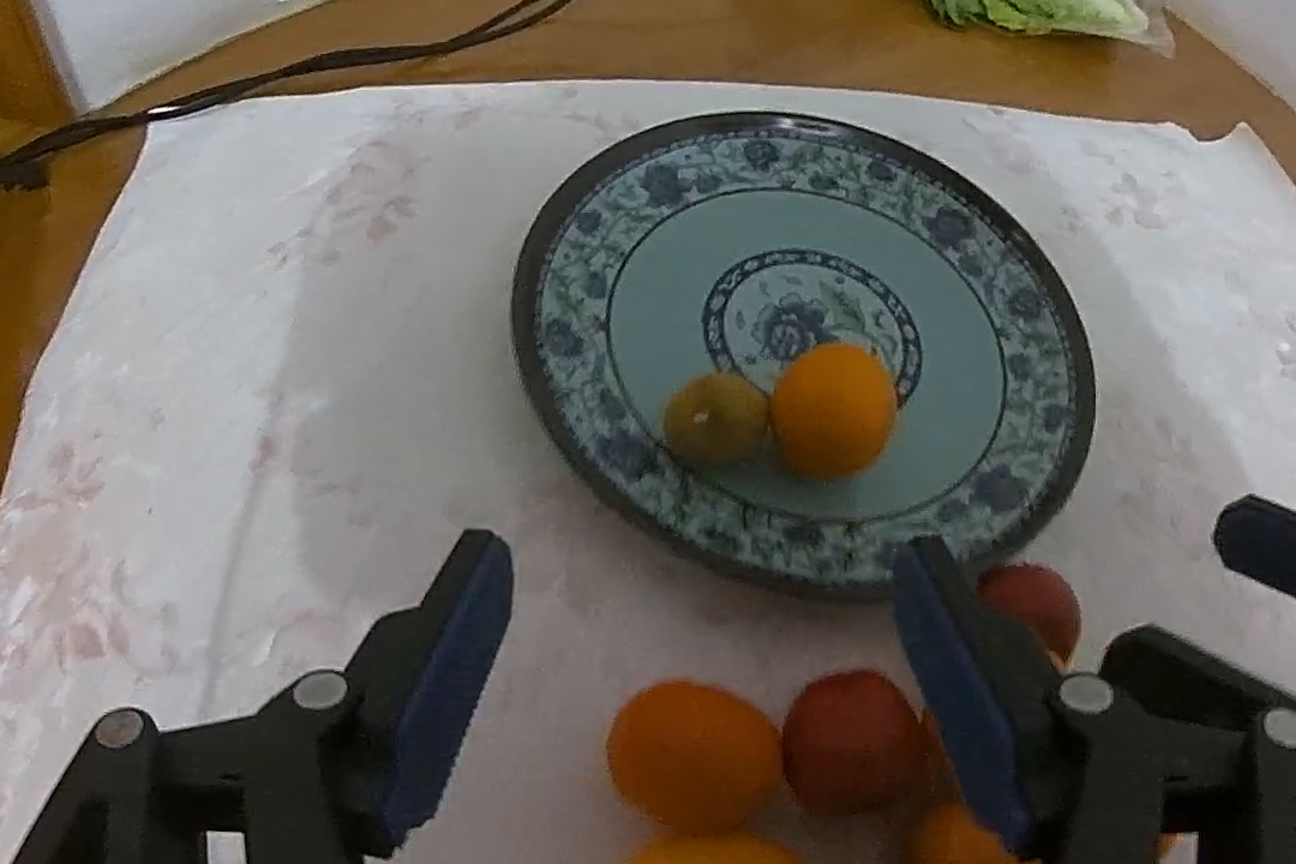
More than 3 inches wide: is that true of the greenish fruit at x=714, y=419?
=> no
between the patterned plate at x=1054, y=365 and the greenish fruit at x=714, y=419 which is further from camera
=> the patterned plate
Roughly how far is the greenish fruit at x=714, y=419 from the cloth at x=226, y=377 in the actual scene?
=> ~5.7 inches
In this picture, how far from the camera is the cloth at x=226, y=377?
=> ~7.3 inches
